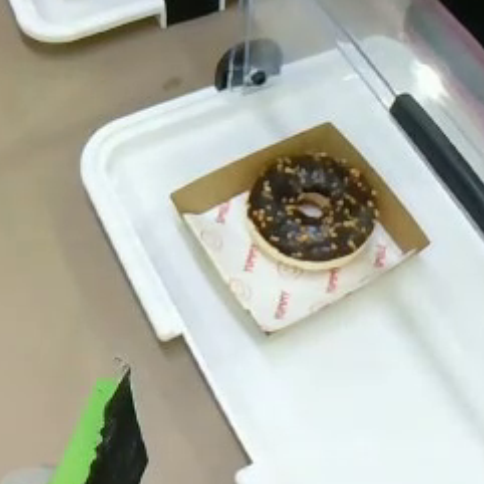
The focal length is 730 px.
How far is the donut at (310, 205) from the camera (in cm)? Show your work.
Actual size ≈ 9.2 cm
Edges: (248, 211), (376, 211)
Apparent size = 376 - 248 = 128 px
Depth = focal length × actual size / apparent size = 730 × 9.2 / 128 = 52.5 cm
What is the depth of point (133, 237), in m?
0.494
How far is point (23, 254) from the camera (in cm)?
50.1
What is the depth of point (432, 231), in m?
0.554
